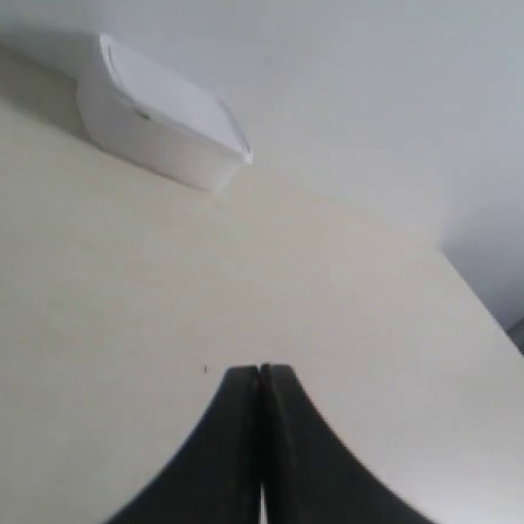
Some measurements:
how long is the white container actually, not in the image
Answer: 19.6 cm
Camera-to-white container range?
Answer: 55.7 cm
